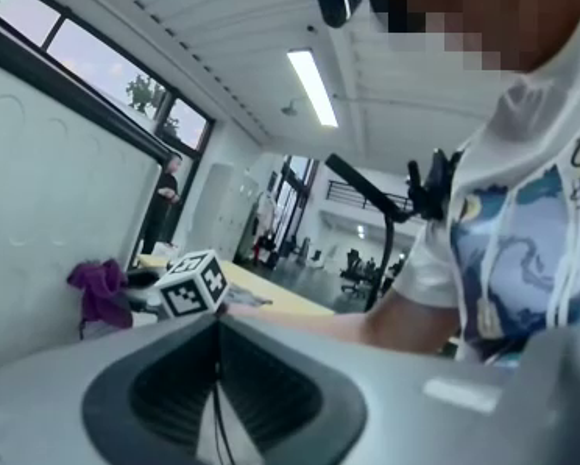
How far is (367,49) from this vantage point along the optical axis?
5.253 ft

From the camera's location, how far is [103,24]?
120.9cm

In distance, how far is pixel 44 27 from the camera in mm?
799

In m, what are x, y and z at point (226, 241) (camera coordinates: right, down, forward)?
(-0.895, 0.135, 3.337)

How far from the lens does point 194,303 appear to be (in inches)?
10.88

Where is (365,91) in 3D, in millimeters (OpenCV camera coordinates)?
(809, -1326, 2141)

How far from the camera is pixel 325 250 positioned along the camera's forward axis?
4.447m

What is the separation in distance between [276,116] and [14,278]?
3530 millimetres

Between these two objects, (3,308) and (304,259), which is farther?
(304,259)

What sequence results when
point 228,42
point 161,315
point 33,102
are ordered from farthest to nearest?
point 228,42 > point 161,315 > point 33,102

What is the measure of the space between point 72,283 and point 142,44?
2.618m

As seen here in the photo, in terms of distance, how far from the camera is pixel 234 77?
7.872 ft

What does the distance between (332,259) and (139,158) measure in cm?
432.3

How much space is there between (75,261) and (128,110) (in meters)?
2.640

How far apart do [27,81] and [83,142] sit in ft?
0.286

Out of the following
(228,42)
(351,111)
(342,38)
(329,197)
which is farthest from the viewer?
(329,197)

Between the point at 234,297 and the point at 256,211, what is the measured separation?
9.902 feet

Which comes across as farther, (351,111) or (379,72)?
(351,111)

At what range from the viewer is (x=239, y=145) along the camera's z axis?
3421 mm

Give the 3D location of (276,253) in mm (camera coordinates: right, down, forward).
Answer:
(-224, 373, 4246)

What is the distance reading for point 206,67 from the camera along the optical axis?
226.6 cm

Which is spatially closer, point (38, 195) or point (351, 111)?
point (38, 195)

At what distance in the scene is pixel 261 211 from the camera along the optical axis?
402.2 centimetres
